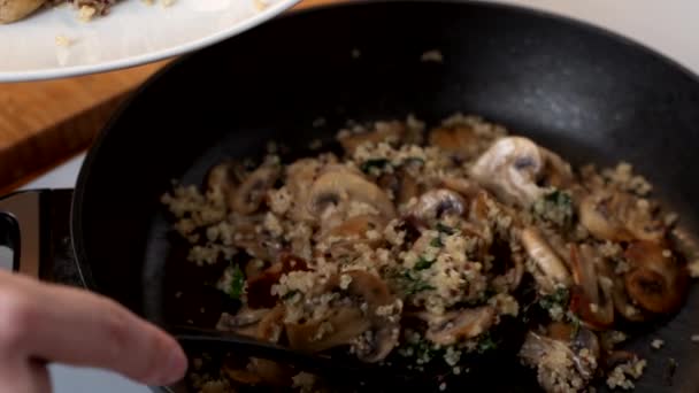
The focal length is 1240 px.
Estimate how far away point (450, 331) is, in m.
0.457
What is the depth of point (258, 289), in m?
0.473
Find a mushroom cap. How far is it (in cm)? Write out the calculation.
Position in the image: (352, 320)
Opposite edges: (290, 344), (394, 301)
Apparent size = sqrt((394 - 290)**2 + (344 - 301)**2) = 113 px
Physical size ~ 4.2 cm
Depth = focal length * physical size / apparent size = 1240 * 4.2 / 113 = 46.1 cm
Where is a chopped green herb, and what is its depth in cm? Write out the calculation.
Position in the image: (411, 283)
Opposite edges: (393, 277), (435, 289)
Apparent size = sqrt((435 - 393)**2 + (289 - 277)**2) = 44 px
Physical size ~ 1.6 cm
Depth = focal length * physical size / apparent size = 1240 * 1.6 / 44 = 45.1 cm
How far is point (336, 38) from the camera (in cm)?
57.0
